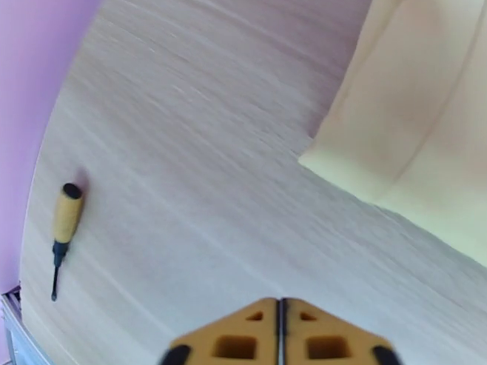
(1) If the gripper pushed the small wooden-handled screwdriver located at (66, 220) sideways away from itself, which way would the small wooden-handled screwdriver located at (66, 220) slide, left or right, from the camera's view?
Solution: left
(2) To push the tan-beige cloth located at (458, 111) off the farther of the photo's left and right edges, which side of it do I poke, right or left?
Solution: right
